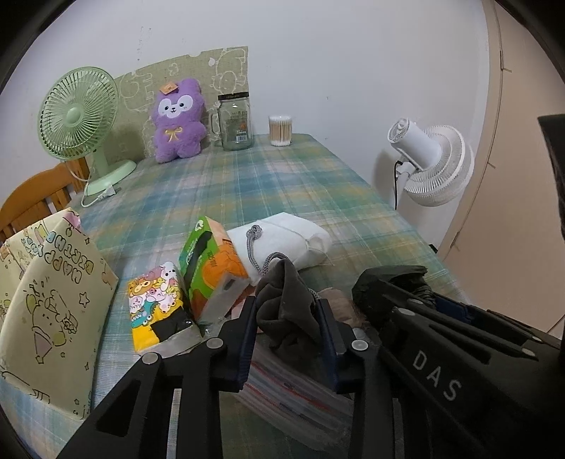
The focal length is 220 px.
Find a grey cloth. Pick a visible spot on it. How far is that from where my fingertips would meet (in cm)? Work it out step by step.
Where the fingertips would meet: pixel (284, 303), depth ≈ 13.1 cm
Grey cloth: pixel (285, 302), depth ≈ 10.3 cm
Forward = object depth − fingertip depth = 10.3 − 13.1 = -2.8 cm
Right of the fingertips ≈ 0.1 cm
Down from the fingertips ≈ -0.8 cm
Straight-line distance = √(forward² + right² + down²) = √((-2.8)² + 0.1² + (-0.8)²) = 2.9 cm
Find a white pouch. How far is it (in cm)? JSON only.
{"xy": [291, 234], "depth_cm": 18.5}
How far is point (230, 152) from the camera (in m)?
0.46
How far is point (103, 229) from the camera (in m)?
0.25
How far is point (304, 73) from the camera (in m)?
0.46
